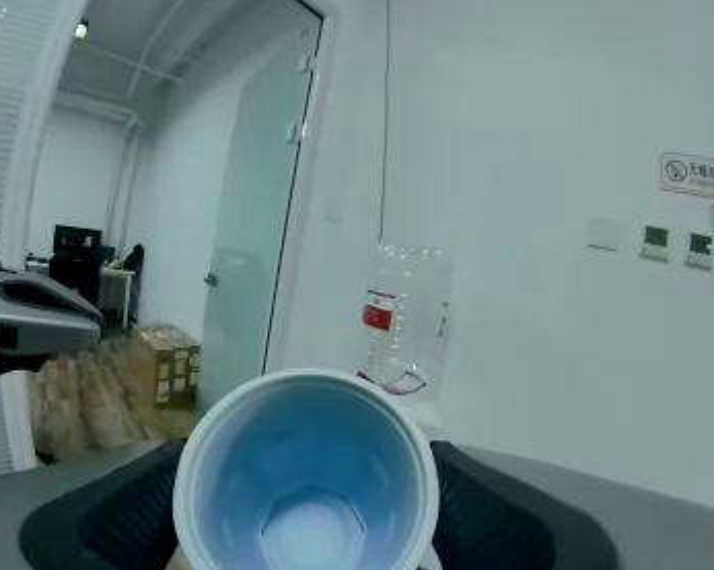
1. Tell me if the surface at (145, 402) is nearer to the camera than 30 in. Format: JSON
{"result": false}
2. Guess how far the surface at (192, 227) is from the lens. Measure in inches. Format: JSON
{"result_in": 89.5}
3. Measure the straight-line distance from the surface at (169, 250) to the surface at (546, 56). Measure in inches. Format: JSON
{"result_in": 117.5}
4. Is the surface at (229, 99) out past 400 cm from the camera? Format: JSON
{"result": false}
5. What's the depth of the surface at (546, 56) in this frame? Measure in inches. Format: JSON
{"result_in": 34.2}
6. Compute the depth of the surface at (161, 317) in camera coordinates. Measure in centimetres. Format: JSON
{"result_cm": 263.9}
